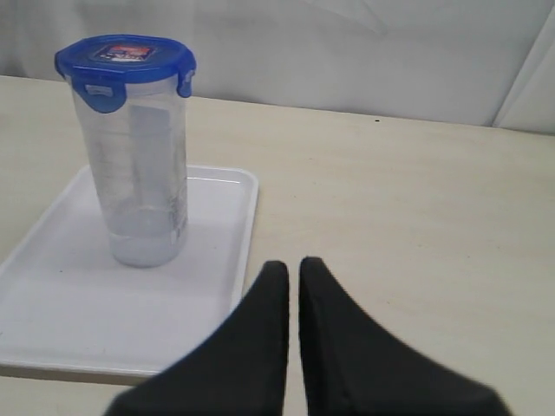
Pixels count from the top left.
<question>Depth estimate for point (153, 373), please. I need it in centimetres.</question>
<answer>28.5 cm.</answer>
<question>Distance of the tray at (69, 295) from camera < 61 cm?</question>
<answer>Yep.</answer>
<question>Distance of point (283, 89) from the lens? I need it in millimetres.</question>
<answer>697 mm.</answer>
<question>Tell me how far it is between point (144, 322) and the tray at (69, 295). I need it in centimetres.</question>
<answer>6.7 cm.</answer>
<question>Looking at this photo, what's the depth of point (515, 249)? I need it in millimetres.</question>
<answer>434 mm.</answer>
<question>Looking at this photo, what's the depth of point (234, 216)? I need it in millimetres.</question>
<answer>441 mm.</answer>
